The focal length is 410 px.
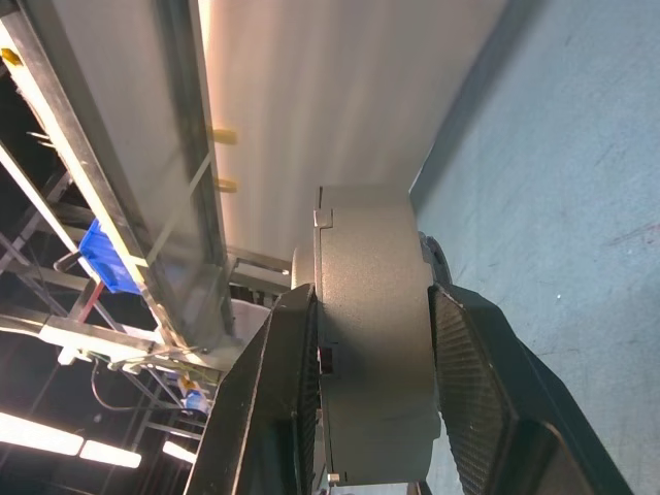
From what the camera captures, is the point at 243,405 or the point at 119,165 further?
the point at 119,165

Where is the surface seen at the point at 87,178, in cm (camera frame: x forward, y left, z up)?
(47.2, 27.4, 8.3)

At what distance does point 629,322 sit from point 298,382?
0.211 m

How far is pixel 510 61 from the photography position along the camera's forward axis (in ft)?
1.709

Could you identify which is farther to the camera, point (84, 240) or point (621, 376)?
point (84, 240)

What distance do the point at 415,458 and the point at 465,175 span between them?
1.794 ft

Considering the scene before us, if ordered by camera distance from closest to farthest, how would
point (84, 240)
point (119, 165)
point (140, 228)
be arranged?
point (119, 165), point (140, 228), point (84, 240)

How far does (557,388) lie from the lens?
0.065 metres

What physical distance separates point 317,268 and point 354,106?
83.0 cm

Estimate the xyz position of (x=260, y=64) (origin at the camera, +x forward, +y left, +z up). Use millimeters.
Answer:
(814, 126, 371)

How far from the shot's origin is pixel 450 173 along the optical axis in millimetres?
679

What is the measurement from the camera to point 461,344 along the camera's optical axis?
0.074 meters

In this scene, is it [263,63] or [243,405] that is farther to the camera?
[263,63]

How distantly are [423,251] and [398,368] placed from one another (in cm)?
2.8

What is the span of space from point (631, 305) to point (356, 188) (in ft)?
0.603

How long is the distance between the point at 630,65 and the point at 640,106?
0.157ft

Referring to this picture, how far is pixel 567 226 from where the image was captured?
0.286 metres

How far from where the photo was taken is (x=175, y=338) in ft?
3.052

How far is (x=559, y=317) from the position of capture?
10.38 inches

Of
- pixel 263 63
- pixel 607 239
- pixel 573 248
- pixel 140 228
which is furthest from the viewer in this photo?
pixel 263 63

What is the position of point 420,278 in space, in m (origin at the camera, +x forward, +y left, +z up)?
(0.091, -0.022, -0.006)

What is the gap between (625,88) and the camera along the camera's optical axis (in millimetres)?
270

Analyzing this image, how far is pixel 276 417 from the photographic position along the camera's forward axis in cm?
6.1
